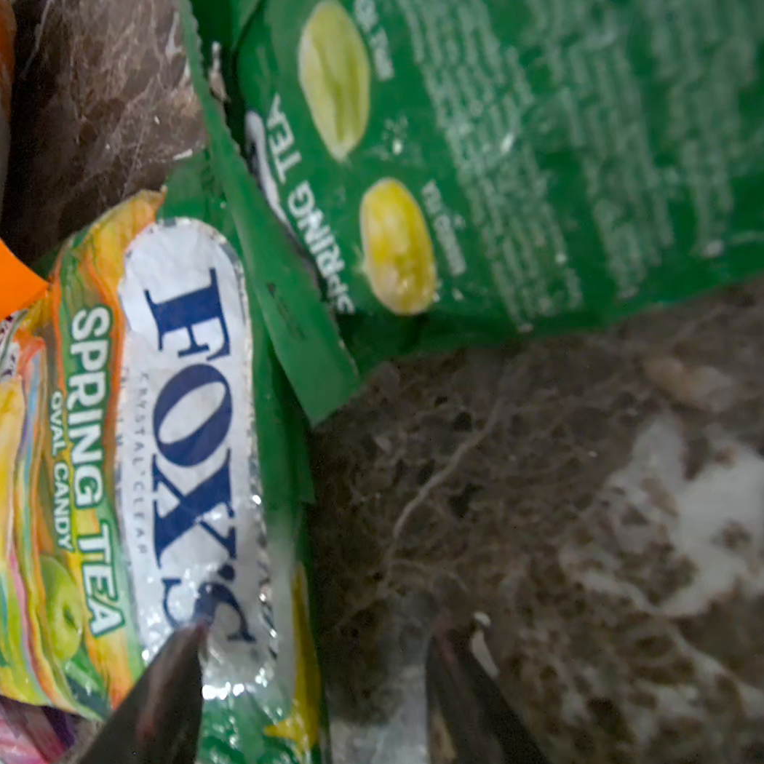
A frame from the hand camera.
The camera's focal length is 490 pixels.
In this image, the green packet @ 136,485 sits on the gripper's left.
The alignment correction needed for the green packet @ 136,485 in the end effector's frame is 0.036 m left and 0.021 m up.
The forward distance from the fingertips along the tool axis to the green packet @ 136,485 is 0.021 m.
